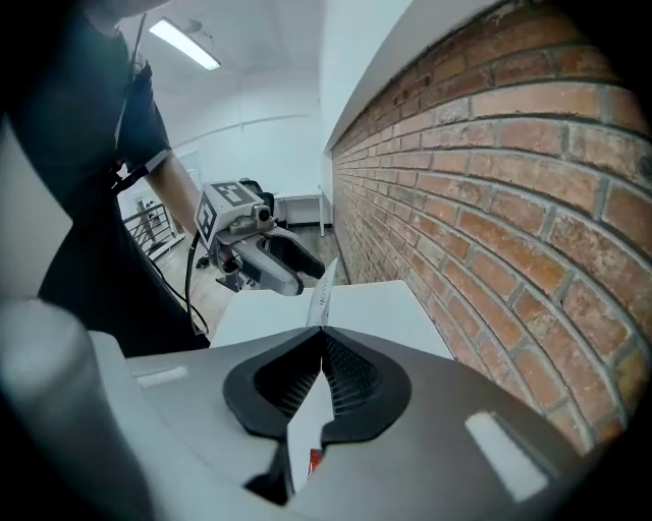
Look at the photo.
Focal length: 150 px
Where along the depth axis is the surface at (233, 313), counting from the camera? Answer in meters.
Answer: about 0.410 m
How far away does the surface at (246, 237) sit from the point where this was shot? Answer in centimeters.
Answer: about 18.8 cm
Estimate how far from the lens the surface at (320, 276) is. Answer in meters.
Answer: about 0.207 m
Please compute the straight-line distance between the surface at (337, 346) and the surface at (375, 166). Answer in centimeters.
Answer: about 81.5 cm
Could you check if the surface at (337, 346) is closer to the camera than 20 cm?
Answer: yes
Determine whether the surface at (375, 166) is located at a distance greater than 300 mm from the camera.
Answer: yes
